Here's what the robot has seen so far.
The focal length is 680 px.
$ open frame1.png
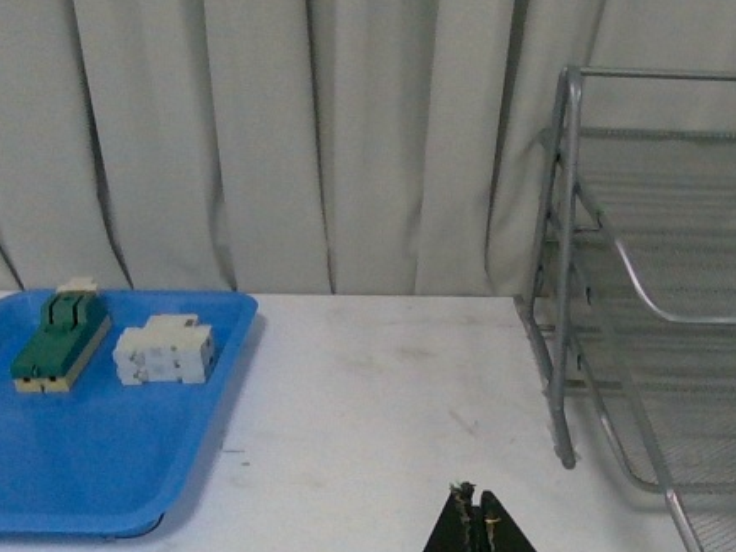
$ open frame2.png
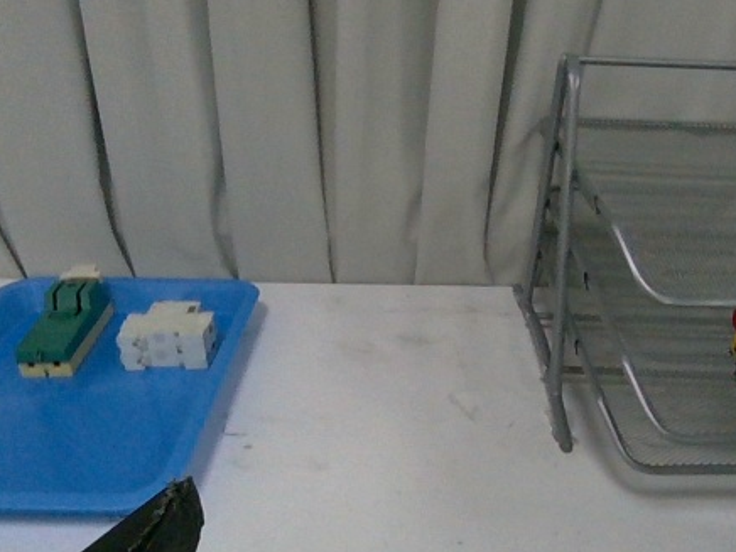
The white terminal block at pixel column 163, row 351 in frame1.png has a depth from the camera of 59.3 cm.
